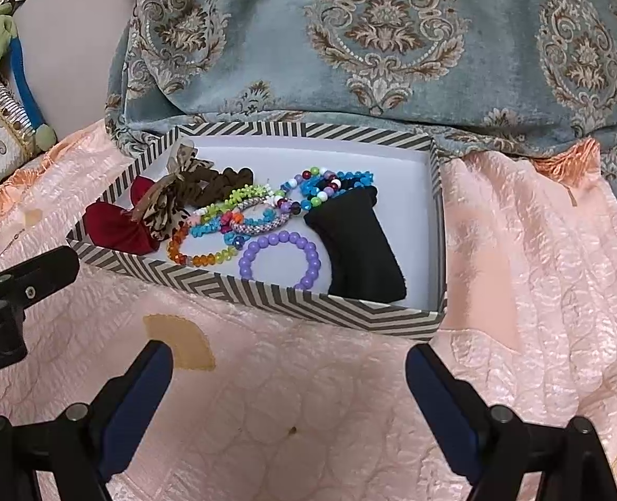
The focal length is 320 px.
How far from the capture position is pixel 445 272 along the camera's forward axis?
0.196m

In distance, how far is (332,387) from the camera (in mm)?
184

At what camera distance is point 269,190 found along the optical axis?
0.301m

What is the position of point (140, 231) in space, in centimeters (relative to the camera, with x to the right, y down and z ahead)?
(-15.1, -1.8, 26.3)

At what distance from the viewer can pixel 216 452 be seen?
0.152m

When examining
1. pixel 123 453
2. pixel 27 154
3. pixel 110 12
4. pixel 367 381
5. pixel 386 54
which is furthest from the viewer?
pixel 27 154

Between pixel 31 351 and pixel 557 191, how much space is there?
56.8 centimetres

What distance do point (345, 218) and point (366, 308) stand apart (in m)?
0.079

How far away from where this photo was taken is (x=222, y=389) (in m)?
0.185

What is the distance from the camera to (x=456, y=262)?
244mm

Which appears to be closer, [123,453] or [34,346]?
[123,453]

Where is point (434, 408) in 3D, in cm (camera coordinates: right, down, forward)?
(3.8, 4.7, 8.3)

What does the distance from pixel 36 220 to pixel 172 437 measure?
408 millimetres

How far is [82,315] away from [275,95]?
35.5 centimetres

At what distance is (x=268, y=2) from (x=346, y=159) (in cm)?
26.4

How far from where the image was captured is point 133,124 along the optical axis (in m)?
0.450

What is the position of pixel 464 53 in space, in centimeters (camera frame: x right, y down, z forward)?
(20.2, -24.9, 31.8)

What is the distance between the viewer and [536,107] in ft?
1.037

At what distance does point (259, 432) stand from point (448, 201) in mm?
263

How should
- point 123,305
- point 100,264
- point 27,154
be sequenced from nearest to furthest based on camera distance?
point 123,305, point 100,264, point 27,154

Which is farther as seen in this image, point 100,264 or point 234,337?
point 100,264

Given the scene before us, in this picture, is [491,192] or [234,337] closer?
[234,337]

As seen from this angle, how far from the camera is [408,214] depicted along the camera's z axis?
0.948ft
